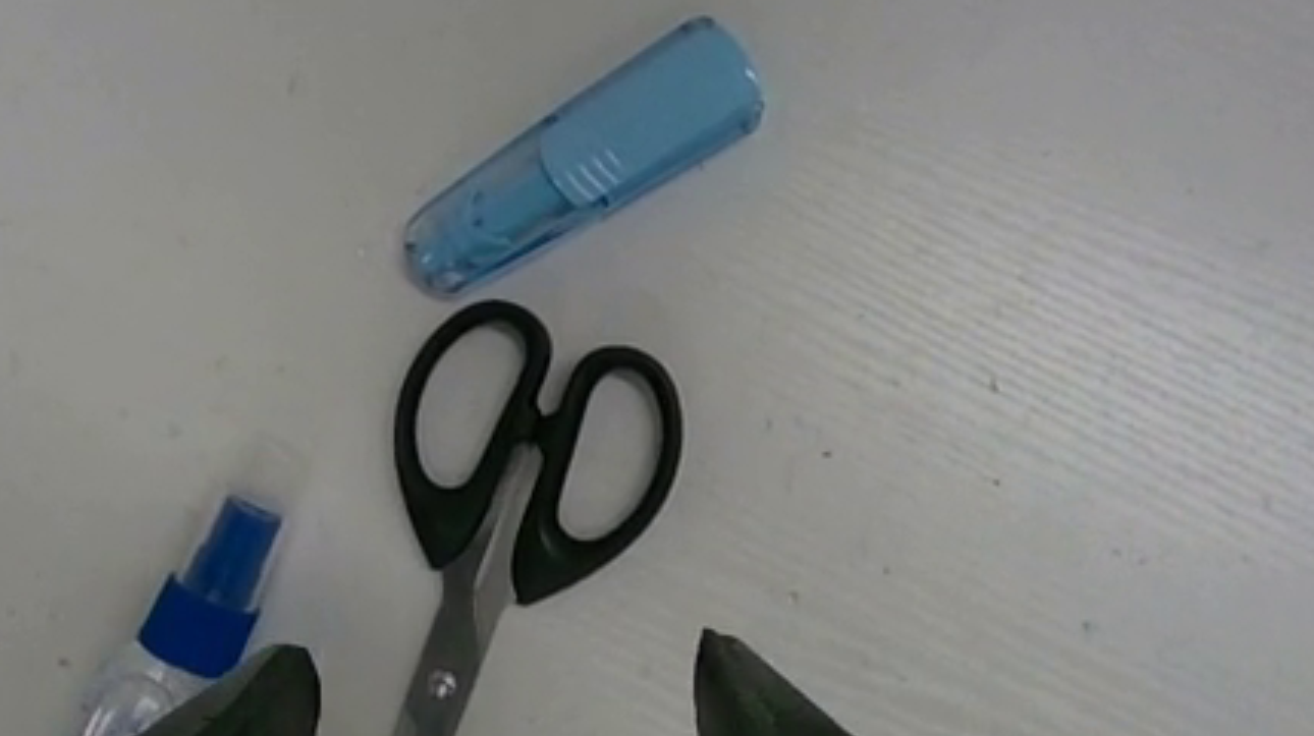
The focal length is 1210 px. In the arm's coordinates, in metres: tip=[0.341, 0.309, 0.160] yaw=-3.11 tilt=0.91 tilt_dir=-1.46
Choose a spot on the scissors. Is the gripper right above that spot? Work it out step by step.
Scissors: pixel (490, 563)
Where the gripper would land: (586, 613)
Error right in the picture ≈ -0.022 m
Error up in the picture ≈ 0.012 m
Picture right, in the arm's axes = (cos(yaw), sin(yaw)) = (cos(-3.11), sin(-3.11)) = (-1.000, -0.032)
Picture up, in the arm's axes = (-sin(yaw), cos(yaw)) = (0.032, -1.000)
Move = error right · picture right + error up · picture up = -0.022 · (-1.000, -0.032) + 0.012 · (0.032, -1.000) = (0.022, -0.011) m
Target = tip + move = (0.341, 0.309) + (0.022, -0.011) = (0.363, 0.298) m
Distance to move = √(0.022² + (-0.011)²) = 0.025 m
Lined up (within 0.02 m)? 0.025 ≥ 0.02, so no
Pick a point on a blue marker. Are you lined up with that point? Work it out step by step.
Blue marker: pixel (686, 96)
Where the gripper would land: (586, 613)
Error right in the picture ≈ 0.025 m
Error up in the picture ≈ 0.111 m
Picture right, in the arm's axes = (cos(yaw), sin(yaw)) = (cos(-3.11), sin(-3.11)) = (-1.000, -0.032)
Picture up, in the arm's axes = (-sin(yaw), cos(yaw)) = (0.032, -1.000)
Move = error right · picture right + error up · picture up = 0.025 · (-1.000, -0.032) + 0.111 · (0.032, -1.000) = (-0.021, -0.112) m
Target = tip + move = (0.341, 0.309) + (-0.021, -0.112) = (0.320, 0.197) m
Distance to move = √((-0.021)² + (-0.112)²) = 0.114 m
Lined up (within 0.02 m)? 0.114 ≥ 0.02, so no
